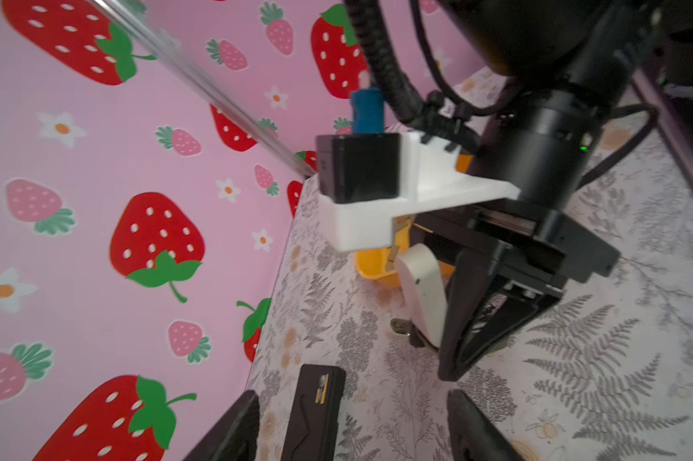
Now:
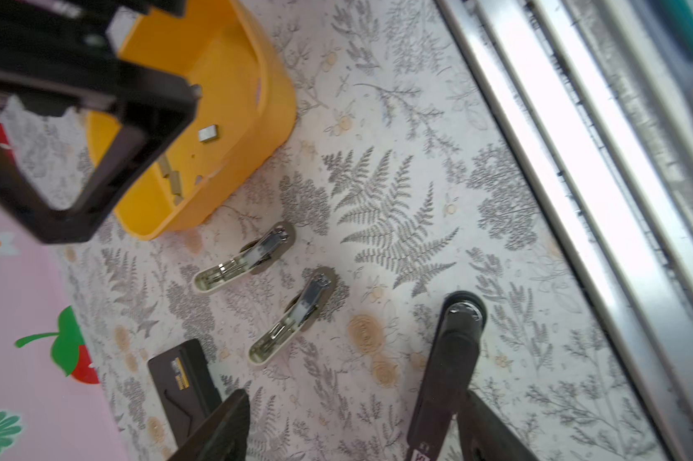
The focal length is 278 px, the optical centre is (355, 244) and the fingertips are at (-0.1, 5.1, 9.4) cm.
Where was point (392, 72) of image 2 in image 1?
[634, 245]
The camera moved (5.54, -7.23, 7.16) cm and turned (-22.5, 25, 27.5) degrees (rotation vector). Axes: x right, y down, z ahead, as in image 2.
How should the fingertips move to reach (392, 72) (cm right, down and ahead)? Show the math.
In image 1: (634, 245)
Lens distortion: small
With the camera's turn undone = (634, 245) rotated by (22.5, -25, -27.5) degrees = (432, 56)
Shift in x = 432 - 392 = 40 px
Pixels from centre = 432 - 355 = 77 px
Depth = (focal length · move right - pixels from centre · move ahead) / shift = (278 · 5.54 - 77 · 7.16) / 40 = (1540.12 - 551.32) / 40 = 988.8 / 40 = 24.7 cm
Right of the camera ≈ 3.3 cm
Down from the camera ≈ -14.4 cm
Offset = (right, down, depth) - fingertips = (3.3, -14.4, 24.7) - (-0.1, 5.1, 9.4) = (3.4, -19.5, 15.3) cm
Would closing now pinch that exact spot? no
